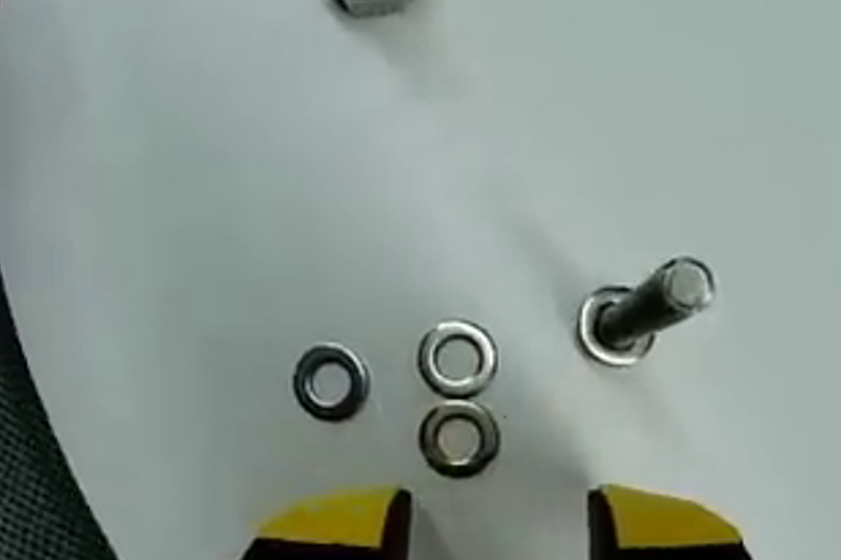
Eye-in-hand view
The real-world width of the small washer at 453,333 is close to 0.019 meters.
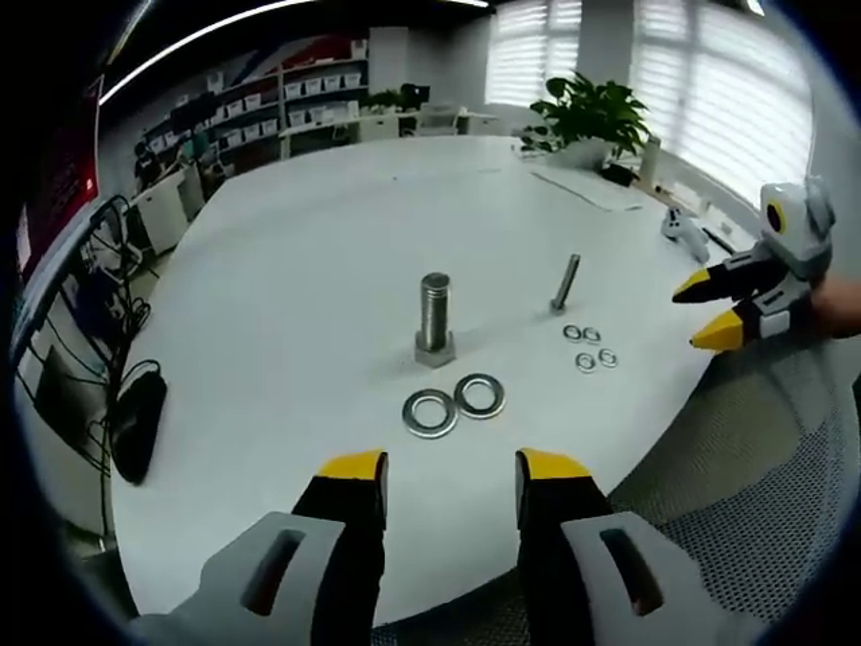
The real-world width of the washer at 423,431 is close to 0.036 meters.
